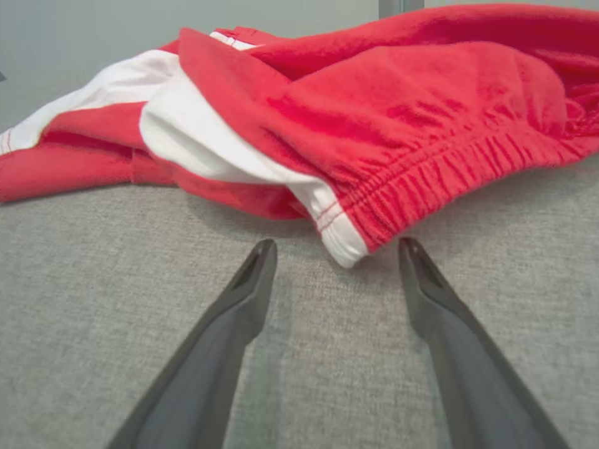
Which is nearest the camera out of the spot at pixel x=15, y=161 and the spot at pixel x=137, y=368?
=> The spot at pixel x=137, y=368
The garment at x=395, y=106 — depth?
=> 10.2 cm
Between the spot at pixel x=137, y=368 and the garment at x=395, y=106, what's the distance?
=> 12.6 cm
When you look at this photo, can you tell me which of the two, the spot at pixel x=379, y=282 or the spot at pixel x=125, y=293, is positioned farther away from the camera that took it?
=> The spot at pixel x=125, y=293
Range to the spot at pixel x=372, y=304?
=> 10.6 cm
